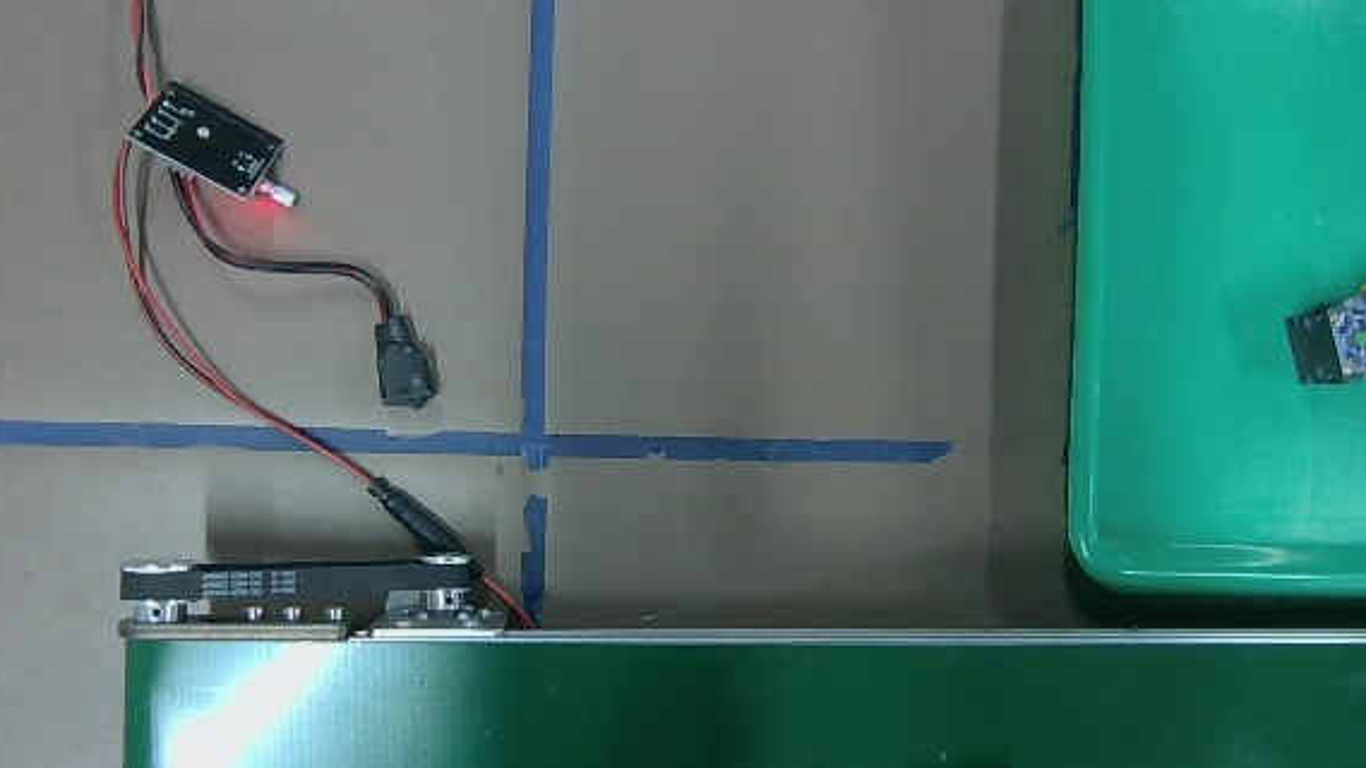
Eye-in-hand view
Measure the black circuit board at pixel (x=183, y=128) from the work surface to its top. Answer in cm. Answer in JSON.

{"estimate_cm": 2.1}

